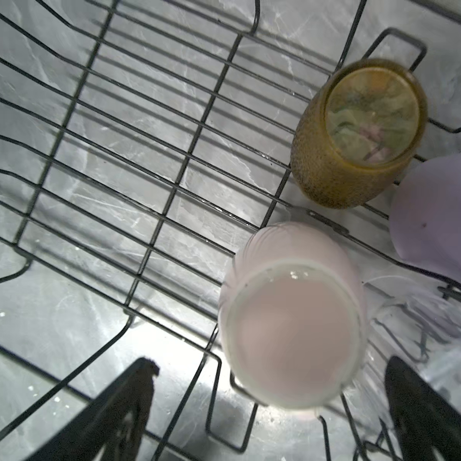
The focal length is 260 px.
Horizontally speaking, is the dish rack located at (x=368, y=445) right of the tool tip? Answer yes or no.
yes
Which vertical adjustment, up or down in the camera picture, aims the jaws straight at the dish rack?
down
Please tell me the depth of the dish rack as seen from the camera. Measure in m. A rough figure will do.
0.22 meters
Align with the pale pink ceramic mug: left or right?
right
